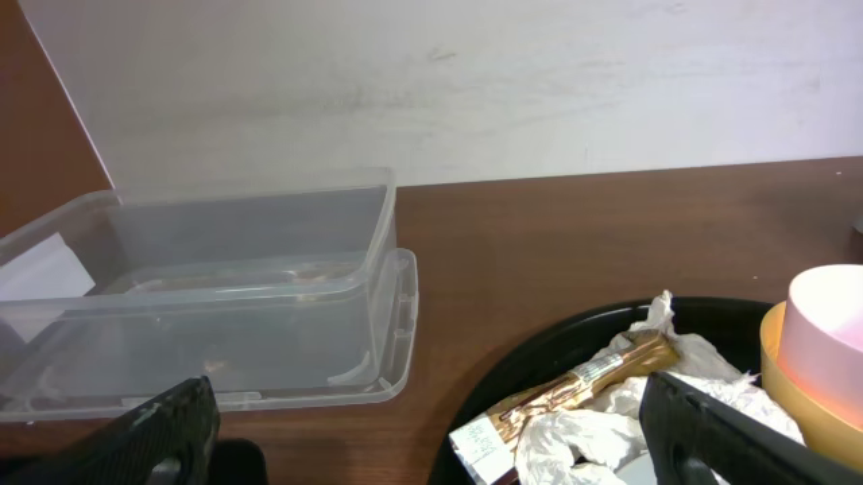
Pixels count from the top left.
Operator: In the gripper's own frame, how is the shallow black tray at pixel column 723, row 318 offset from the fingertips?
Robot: 21.4 centimetres to the right, then 11.8 centimetres down, then 19.3 centimetres forward.
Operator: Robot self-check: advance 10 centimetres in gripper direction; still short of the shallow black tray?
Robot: Yes.
